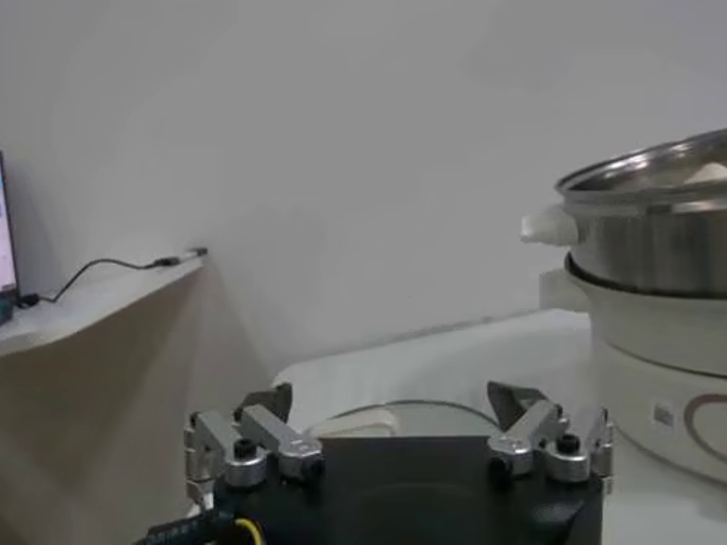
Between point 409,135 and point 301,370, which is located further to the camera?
point 301,370

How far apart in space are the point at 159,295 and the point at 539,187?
63.1 cm

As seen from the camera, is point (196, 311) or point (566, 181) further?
point (196, 311)

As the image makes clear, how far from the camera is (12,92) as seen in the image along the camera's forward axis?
767 mm

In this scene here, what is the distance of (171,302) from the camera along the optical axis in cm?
82.2

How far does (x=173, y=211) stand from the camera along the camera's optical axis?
30.81 inches

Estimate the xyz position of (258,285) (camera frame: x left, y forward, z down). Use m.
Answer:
(0.171, 0.797, 0.021)

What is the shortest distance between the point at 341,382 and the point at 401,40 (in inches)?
19.10

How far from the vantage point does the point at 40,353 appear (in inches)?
34.38

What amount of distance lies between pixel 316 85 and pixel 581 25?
369 mm

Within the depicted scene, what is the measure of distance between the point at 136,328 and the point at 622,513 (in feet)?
2.515

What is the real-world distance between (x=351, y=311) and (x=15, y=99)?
0.630 meters

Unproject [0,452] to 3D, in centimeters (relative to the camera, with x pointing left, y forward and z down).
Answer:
(71.1, 94.0, 35.2)

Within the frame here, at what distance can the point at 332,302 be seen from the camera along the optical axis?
79.0 cm

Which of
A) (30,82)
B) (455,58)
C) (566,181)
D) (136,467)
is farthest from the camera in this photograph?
(136,467)

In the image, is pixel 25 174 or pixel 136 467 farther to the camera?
pixel 136 467

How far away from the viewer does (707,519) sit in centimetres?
31.3

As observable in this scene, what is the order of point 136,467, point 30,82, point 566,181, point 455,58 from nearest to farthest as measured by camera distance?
point 566,181 < point 455,58 < point 30,82 < point 136,467

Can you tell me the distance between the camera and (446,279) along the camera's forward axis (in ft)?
2.493

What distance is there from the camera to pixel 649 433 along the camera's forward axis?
363 millimetres

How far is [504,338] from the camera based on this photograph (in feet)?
2.270

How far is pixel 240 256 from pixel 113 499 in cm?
57.0

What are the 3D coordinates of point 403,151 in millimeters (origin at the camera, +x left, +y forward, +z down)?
(-59, 720, -176)
